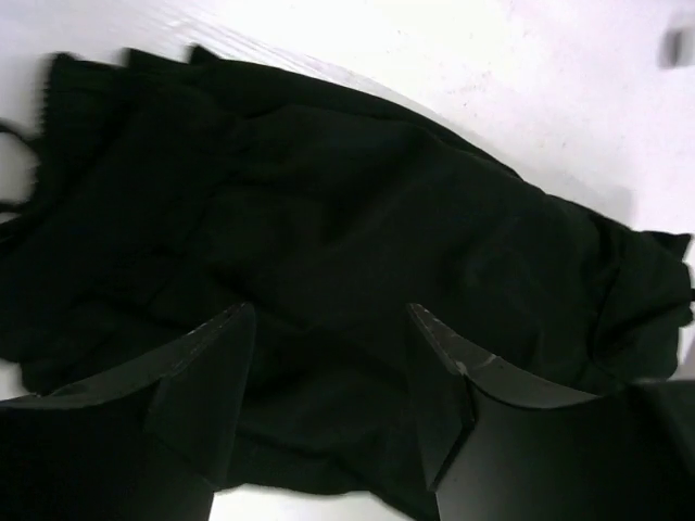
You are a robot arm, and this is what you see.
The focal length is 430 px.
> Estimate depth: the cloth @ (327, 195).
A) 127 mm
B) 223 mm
B
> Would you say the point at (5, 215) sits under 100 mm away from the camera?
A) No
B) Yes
A
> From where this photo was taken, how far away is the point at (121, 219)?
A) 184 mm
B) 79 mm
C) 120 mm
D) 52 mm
A
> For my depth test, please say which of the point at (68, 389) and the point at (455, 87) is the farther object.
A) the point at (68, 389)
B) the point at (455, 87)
B
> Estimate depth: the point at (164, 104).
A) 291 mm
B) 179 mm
B
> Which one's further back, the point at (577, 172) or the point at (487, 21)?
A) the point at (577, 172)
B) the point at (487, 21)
A
